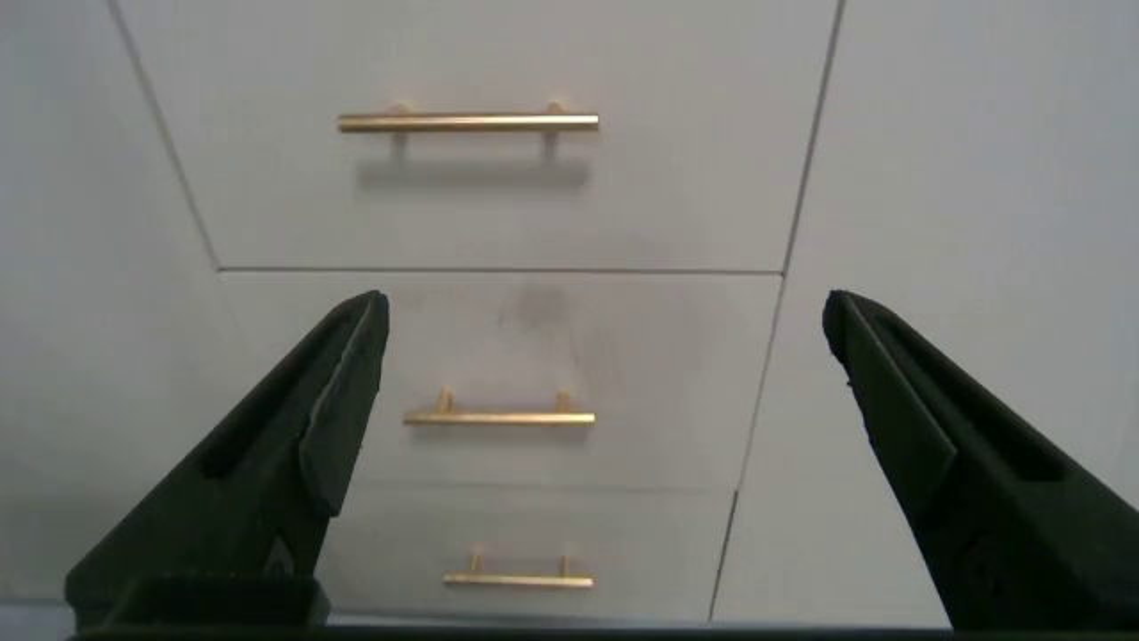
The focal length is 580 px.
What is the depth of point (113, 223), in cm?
38.7
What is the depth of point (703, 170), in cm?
35.0
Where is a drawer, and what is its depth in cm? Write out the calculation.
Location: (662, 193)
Opposite edges: (171, 135), (807, 135)
Size in pixels = 807 − 171 = 636 px
Real size ≈ 38.0 cm
Distance = focal length × real size ÷ size in pixels = 580 × 38.0 ÷ 636 = 34.7 cm
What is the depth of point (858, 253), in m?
0.38
